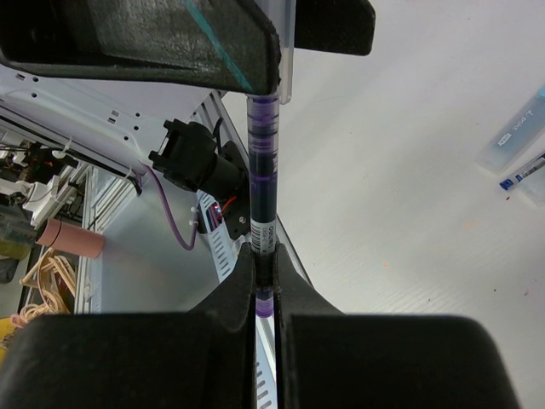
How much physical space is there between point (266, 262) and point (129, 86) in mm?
697

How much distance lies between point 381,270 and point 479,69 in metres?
0.240

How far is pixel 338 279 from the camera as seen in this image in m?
0.370

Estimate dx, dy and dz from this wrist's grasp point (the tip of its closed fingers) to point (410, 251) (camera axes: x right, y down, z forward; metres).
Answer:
(0.140, 0.025, 0.179)

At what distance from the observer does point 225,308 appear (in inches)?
3.17

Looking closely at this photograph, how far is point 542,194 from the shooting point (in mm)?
273

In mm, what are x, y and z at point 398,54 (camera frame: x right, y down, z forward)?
(169, -200, 436)

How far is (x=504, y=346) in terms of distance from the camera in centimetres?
25.4

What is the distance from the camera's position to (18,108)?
2.052ft

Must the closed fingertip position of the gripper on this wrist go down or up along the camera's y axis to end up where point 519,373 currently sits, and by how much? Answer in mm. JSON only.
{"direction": "down", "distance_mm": 103}

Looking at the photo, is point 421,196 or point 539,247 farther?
point 421,196

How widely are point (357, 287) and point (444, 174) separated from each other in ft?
0.480

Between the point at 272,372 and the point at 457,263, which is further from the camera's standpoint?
the point at 272,372

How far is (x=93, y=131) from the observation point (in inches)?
16.64

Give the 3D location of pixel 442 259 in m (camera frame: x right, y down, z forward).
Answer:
(0.159, 0.050, 0.306)

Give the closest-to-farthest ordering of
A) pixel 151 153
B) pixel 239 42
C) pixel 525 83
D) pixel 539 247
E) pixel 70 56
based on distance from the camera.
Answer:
pixel 239 42, pixel 70 56, pixel 539 247, pixel 525 83, pixel 151 153

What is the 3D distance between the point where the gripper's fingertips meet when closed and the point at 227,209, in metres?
0.390

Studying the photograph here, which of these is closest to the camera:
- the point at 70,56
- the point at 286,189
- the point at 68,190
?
the point at 70,56

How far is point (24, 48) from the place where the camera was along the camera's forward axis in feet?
0.298

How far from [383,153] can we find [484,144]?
0.104m

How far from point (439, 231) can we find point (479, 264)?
1.79 inches

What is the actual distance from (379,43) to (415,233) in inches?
11.41

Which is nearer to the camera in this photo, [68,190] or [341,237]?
[341,237]

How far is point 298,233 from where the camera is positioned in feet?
1.423

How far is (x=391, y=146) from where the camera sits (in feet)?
1.278

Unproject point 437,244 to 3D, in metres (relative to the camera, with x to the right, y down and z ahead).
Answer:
(0.158, 0.038, 0.314)

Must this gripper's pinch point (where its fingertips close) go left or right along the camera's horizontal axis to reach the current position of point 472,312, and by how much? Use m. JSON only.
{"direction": "right", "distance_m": 0.170}
